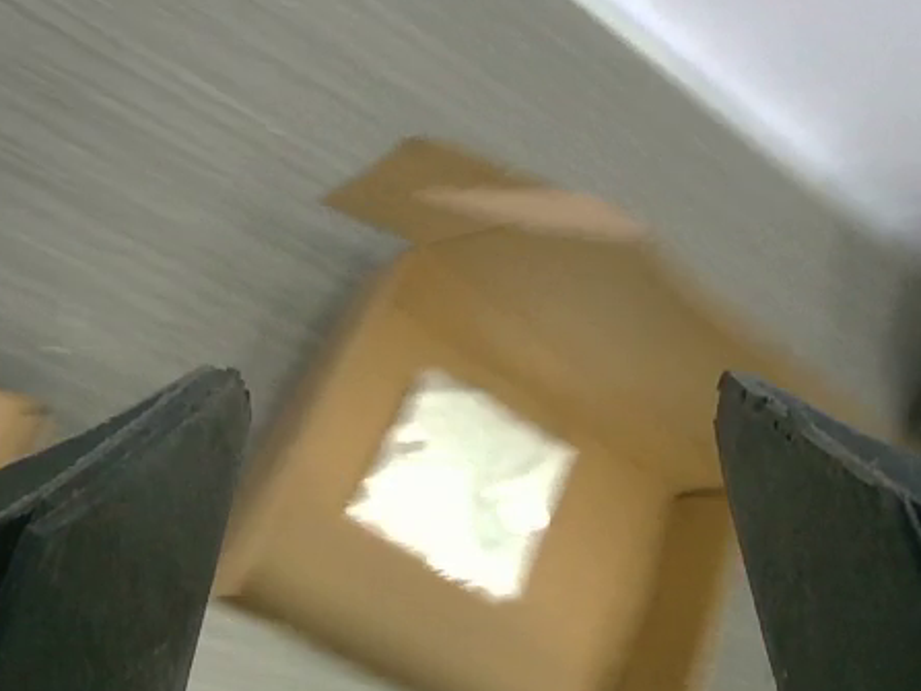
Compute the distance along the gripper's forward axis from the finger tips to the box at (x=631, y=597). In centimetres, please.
Along where the gripper points, the separation between its tips and the box at (x=631, y=597) is 9.2 centimetres.

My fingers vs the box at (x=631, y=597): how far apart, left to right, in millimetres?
The left-right offset of the box at (x=631, y=597) with respect to the end effector is 86 millimetres to the right.

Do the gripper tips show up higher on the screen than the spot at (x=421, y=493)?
Yes.

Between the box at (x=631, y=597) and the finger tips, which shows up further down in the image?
In the image, the box at (x=631, y=597) appears further down.

